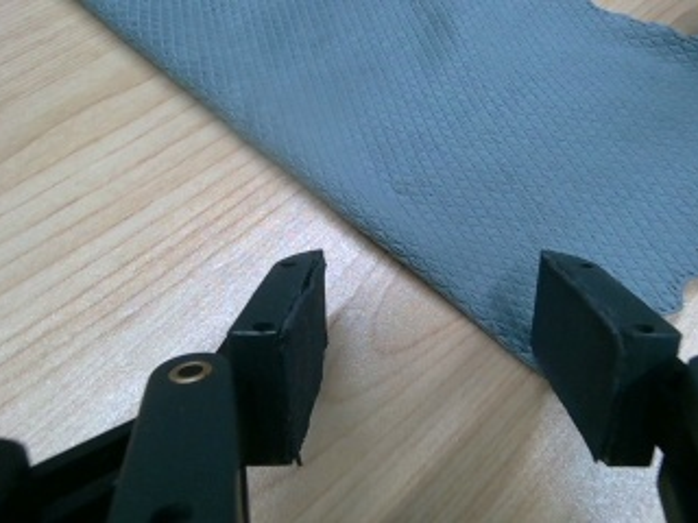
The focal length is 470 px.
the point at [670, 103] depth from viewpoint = 133 mm
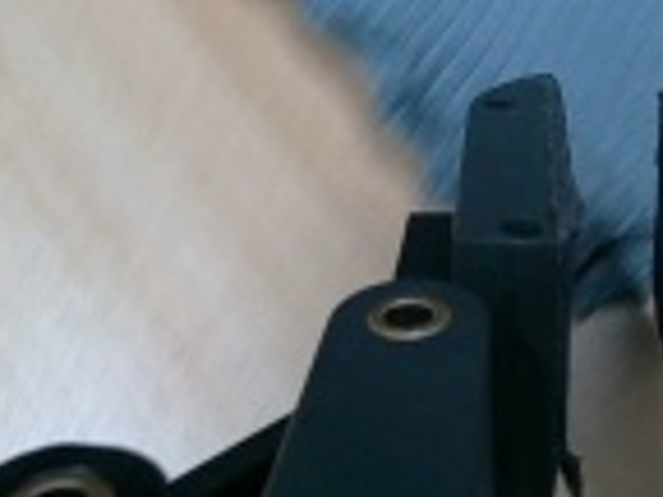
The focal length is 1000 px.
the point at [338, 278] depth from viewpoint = 123 mm
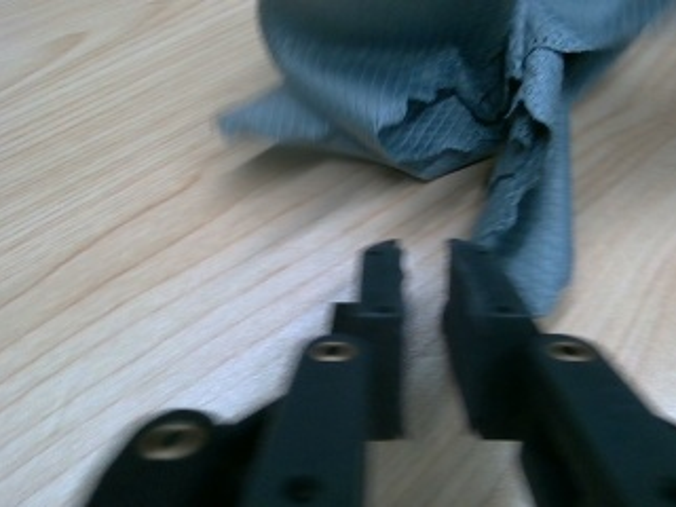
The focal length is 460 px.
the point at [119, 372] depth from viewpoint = 109 mm
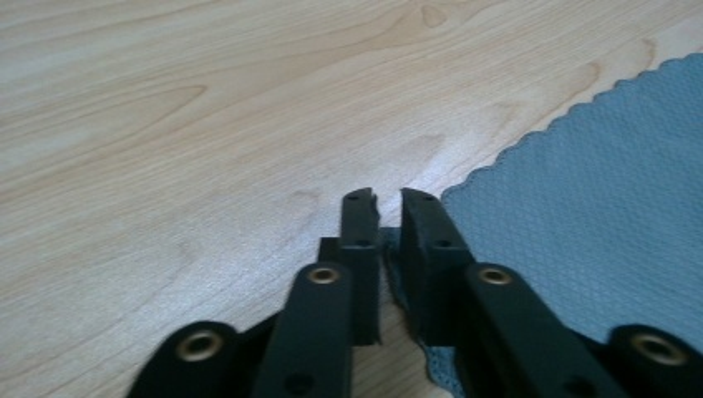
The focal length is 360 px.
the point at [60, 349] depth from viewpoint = 96 mm
